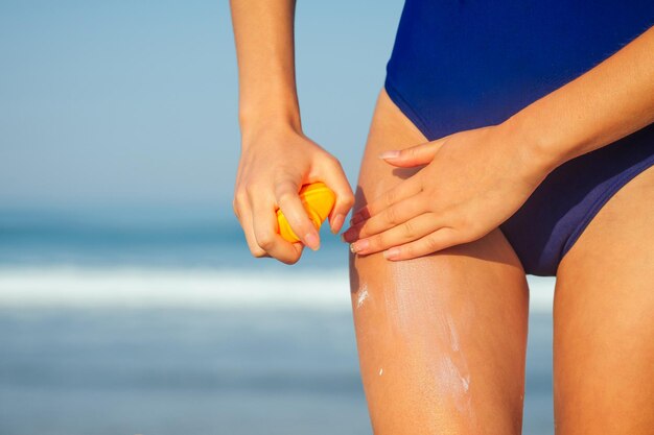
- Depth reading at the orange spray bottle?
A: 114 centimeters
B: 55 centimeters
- A
